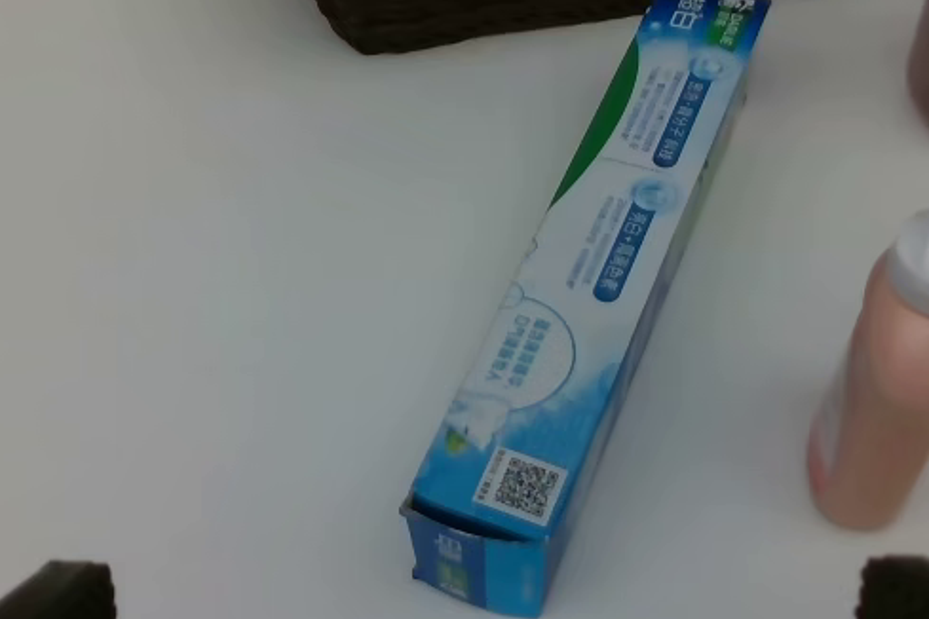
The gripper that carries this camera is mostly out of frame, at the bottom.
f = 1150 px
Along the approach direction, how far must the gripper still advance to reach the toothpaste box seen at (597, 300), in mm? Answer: 220 millimeters
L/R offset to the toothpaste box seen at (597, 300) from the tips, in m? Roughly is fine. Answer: right by 0.04 meters
